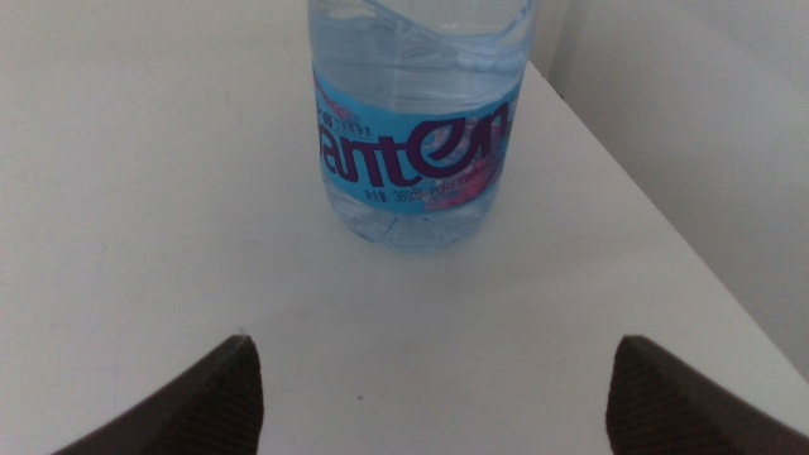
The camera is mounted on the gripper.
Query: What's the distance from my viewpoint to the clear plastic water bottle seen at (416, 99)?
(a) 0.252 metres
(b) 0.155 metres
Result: b
